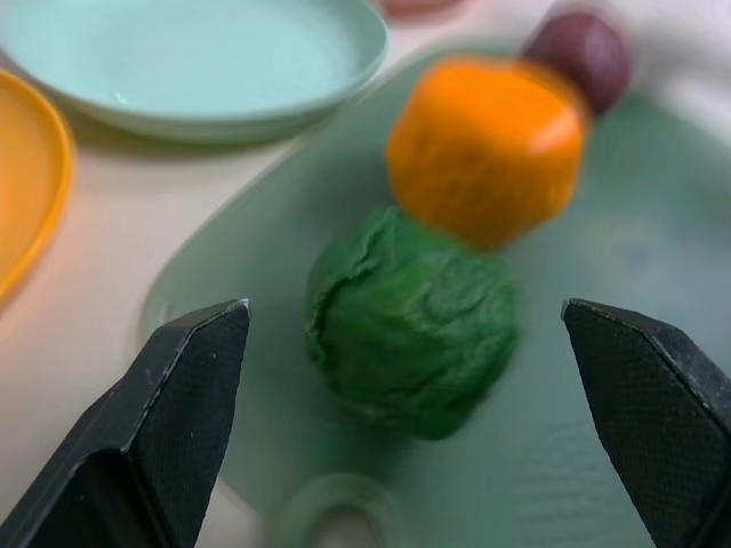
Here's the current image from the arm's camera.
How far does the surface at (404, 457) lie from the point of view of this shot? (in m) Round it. approx. 0.13 m
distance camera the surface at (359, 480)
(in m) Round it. approx. 0.13 m
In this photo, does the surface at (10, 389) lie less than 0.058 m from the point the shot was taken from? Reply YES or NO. NO
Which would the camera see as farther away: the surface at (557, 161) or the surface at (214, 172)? the surface at (214, 172)
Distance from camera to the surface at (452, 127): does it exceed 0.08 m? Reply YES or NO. YES
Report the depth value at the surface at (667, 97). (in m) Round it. approx. 0.29 m
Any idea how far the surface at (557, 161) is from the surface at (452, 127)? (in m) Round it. approx. 0.04 m
